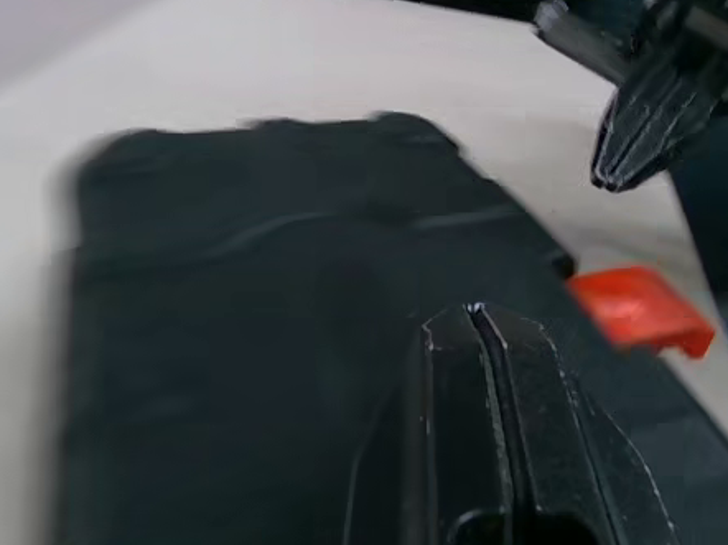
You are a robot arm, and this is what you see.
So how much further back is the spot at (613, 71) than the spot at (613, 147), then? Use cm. 3.4 centimeters.
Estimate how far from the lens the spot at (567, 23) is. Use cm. 23.8 centimeters.
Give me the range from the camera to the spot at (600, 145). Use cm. 20.2 centimeters.
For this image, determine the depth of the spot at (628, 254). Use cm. 30.2 centimeters.
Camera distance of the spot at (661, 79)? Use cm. 21.2 centimeters.
